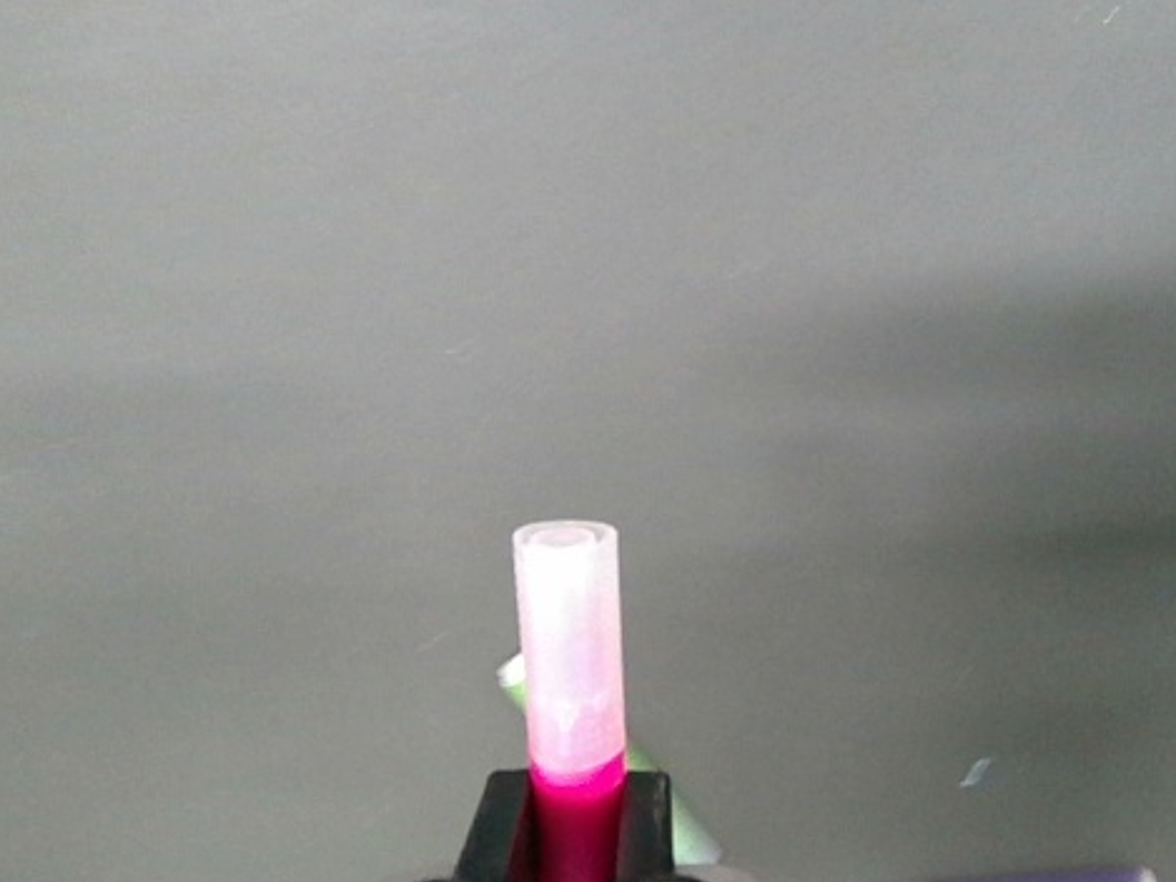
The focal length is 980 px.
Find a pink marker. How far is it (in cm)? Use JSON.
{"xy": [565, 562], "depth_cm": 14.3}
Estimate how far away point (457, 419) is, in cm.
36.2
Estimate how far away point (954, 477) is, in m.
0.360
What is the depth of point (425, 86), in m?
0.317
